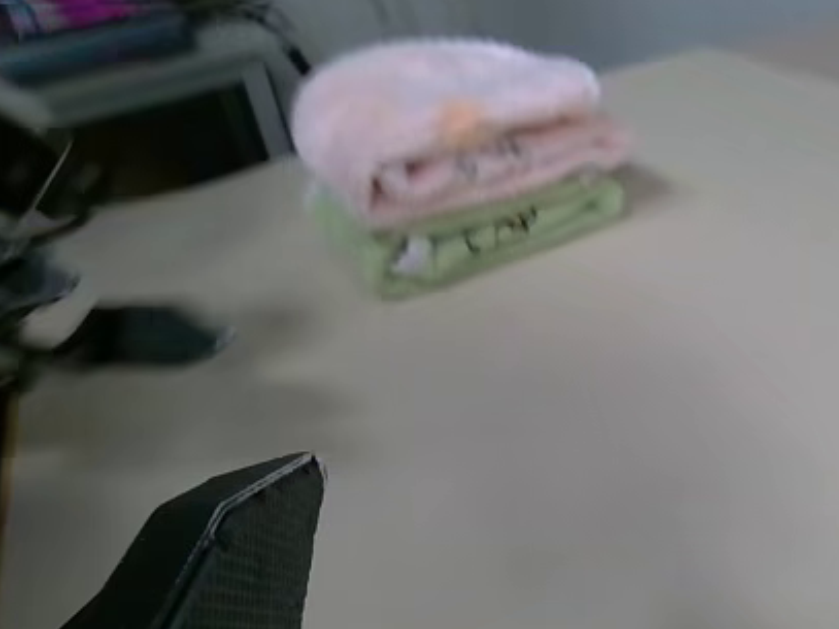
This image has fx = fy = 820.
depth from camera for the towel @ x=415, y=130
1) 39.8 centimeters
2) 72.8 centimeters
1

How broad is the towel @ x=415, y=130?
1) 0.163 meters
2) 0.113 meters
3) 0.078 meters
1

